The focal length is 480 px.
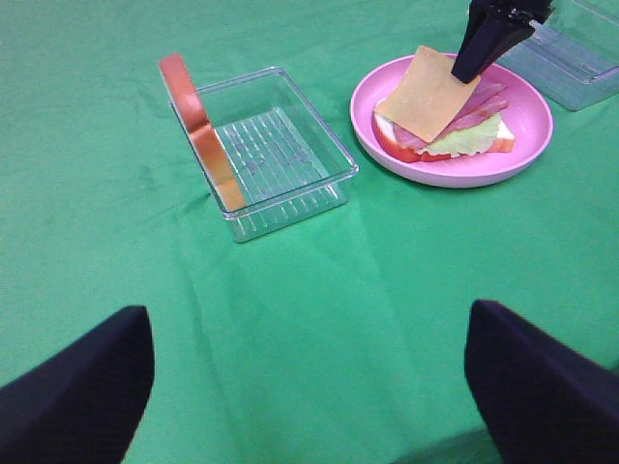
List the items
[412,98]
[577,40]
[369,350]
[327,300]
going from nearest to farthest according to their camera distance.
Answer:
[369,350] → [327,300] → [412,98] → [577,40]

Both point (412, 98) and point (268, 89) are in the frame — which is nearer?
point (412, 98)

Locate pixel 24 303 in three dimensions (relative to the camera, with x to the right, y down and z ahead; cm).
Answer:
(-24.1, 7.9, 41.1)

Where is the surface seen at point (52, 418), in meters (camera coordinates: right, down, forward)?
(-0.040, 0.033, 0.076)

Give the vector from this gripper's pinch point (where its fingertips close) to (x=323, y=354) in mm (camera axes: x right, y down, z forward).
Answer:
(12, 80, 252)

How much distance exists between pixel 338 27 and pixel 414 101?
0.254 m

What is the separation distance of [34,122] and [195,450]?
1.436 ft

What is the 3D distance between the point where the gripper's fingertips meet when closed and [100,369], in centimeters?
4.9

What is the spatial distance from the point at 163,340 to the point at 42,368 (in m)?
0.314

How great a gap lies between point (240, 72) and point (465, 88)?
0.963ft

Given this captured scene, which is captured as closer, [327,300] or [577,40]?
[327,300]

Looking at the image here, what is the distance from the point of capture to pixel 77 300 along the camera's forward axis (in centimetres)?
41.2

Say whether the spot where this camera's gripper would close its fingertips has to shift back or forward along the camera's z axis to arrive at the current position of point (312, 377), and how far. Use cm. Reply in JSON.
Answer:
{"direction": "forward", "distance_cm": 24.1}

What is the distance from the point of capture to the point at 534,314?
0.391 m

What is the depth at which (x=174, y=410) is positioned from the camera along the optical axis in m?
0.349

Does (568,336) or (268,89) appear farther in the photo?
(268,89)

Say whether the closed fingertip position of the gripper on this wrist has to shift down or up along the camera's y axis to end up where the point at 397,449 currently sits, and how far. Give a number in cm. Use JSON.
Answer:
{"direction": "down", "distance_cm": 13.1}

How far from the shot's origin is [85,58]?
0.659 meters

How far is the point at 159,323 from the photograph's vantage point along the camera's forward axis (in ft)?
1.296

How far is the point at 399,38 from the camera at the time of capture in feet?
2.203

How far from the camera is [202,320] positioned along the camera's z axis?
0.395 m

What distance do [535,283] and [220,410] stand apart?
0.909 feet

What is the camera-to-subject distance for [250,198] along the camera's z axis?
0.481 meters

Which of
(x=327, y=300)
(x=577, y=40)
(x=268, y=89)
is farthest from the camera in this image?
(x=577, y=40)

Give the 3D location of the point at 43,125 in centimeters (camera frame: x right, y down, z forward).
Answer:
(-31.2, -10.1, 56.8)

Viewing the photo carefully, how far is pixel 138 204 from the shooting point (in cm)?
48.1

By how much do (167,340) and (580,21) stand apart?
65.9 cm
